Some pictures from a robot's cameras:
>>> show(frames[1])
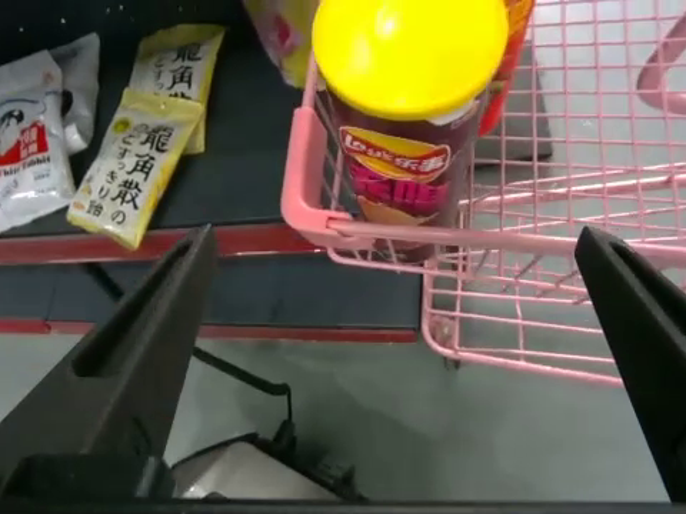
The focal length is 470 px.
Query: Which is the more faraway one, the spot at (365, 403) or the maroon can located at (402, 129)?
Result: the spot at (365, 403)
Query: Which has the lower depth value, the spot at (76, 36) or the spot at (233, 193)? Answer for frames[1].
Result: the spot at (233, 193)
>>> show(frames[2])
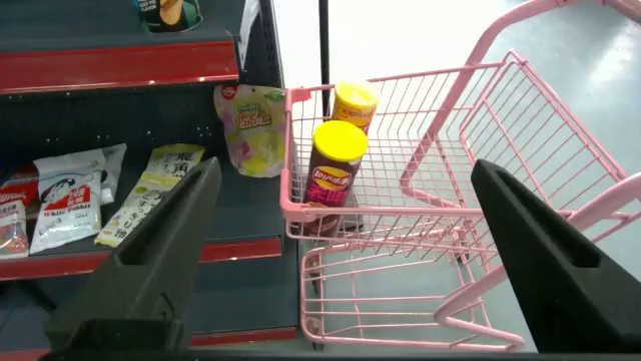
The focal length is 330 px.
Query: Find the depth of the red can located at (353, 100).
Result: 18.6 inches
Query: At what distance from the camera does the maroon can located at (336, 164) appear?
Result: 15.8 inches
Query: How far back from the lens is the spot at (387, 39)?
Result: 95.6 inches
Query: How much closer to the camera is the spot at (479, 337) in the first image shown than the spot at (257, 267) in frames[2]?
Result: 5.9 inches
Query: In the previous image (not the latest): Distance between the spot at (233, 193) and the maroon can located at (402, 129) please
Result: 15.8 inches
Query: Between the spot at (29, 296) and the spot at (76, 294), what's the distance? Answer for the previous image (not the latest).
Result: 5.6 inches
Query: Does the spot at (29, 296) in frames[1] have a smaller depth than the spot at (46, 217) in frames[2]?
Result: no
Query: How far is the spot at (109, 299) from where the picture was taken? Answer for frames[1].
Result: 41.5 inches
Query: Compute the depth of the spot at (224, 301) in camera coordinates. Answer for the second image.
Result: 38.6 inches
